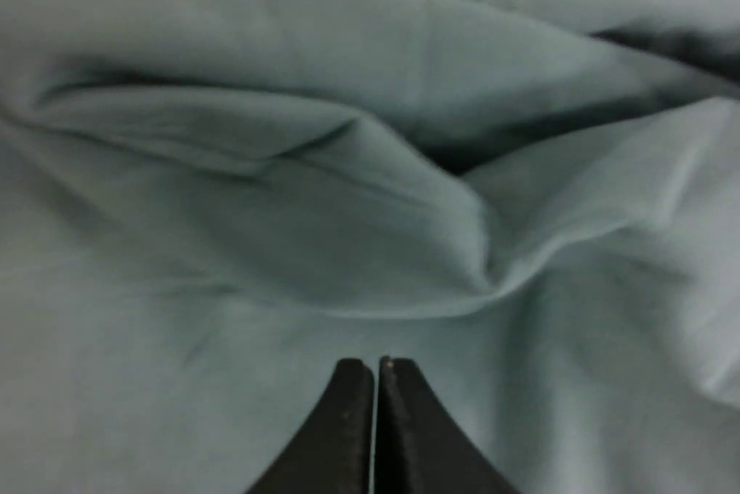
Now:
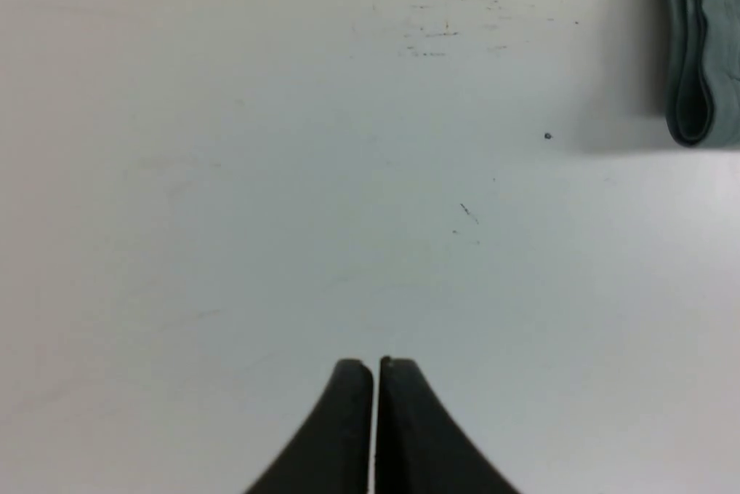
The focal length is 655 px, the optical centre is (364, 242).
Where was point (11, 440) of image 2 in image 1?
out of view
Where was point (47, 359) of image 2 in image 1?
out of view
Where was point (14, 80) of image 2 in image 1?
out of view
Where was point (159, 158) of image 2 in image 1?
out of view
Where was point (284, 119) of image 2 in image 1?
out of view
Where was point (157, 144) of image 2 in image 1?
out of view
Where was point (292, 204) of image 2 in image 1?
out of view
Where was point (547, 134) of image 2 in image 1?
out of view
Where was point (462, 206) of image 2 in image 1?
out of view
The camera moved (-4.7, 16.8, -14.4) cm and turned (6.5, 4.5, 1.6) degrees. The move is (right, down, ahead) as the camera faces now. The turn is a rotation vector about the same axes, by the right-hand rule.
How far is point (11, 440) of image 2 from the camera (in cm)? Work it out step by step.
In image 1: out of view, so can't triangulate
Depth by eye ≈ 28.9 cm
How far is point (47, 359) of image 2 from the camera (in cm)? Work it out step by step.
In image 1: out of view, so can't triangulate
Depth by eye ≈ 29.2 cm
